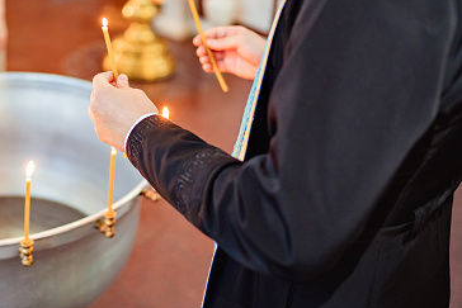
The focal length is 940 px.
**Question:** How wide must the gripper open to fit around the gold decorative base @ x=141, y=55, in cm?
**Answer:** 25

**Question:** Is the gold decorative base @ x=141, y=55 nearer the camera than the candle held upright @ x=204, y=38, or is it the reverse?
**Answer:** candle held upright

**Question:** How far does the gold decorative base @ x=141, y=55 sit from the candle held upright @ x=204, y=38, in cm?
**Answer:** 224

